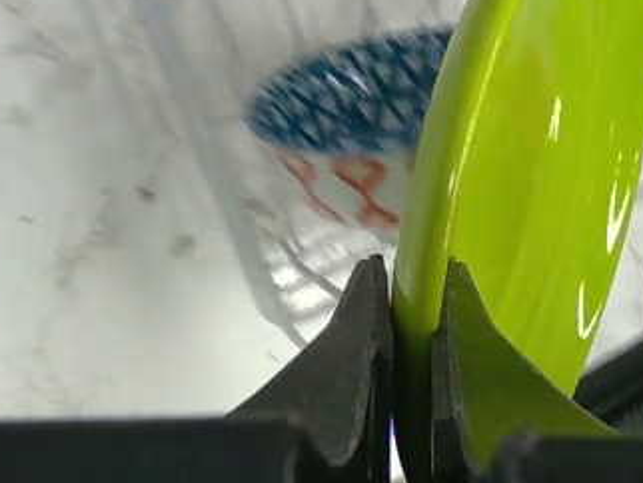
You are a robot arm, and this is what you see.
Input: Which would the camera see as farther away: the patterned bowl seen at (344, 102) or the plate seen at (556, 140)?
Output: The patterned bowl is more distant.
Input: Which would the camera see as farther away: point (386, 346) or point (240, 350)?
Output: Point (240, 350) is more distant.
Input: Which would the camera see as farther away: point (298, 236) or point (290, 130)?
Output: Point (298, 236) is more distant.
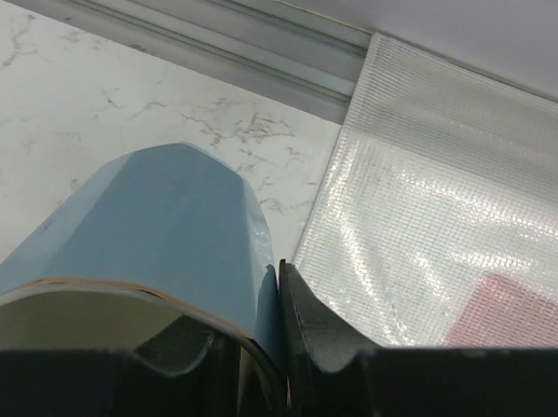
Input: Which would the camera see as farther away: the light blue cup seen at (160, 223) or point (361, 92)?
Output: Point (361, 92) is more distant.
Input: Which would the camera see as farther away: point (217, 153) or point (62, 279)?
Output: Point (217, 153) is more distant.
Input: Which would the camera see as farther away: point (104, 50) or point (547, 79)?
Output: Point (104, 50) is more distant.
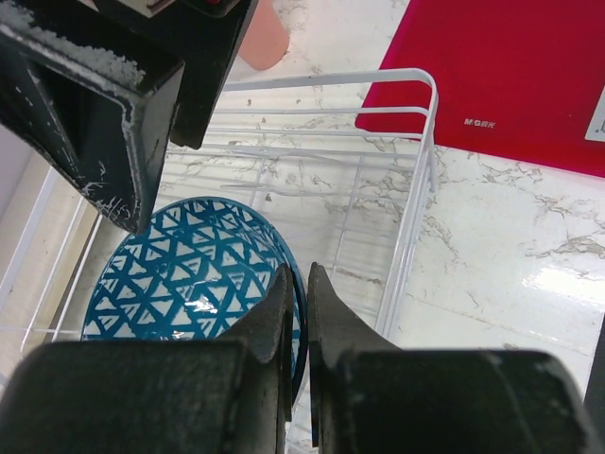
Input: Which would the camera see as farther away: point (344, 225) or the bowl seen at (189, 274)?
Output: Point (344, 225) is more distant.
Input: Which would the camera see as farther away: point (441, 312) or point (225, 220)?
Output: Point (441, 312) is more distant.
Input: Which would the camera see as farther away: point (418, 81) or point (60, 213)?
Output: Point (60, 213) is more distant.
